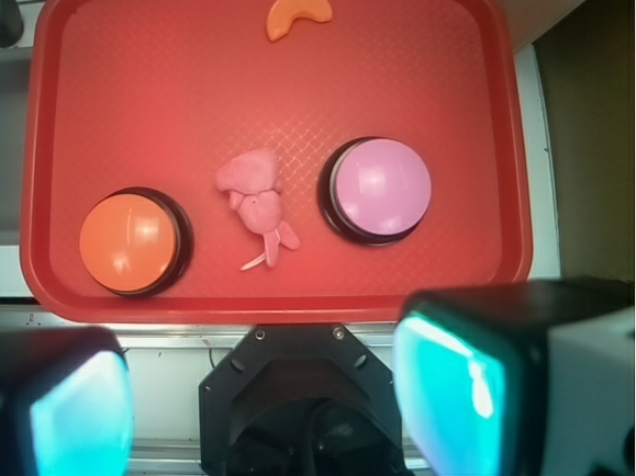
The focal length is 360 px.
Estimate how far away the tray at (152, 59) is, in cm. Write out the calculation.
Real size ≈ 41.0 cm
Edges: (25, 146), (522, 141)
Apparent size = √((522 − 25)² + (146 − 141)²) = 497 px
Depth = focal length × real size / apparent size = 360 × 41.0 / 497 = 29.7 cm
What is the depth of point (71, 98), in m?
0.302
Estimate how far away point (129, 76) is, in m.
0.305
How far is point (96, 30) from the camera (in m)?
0.307
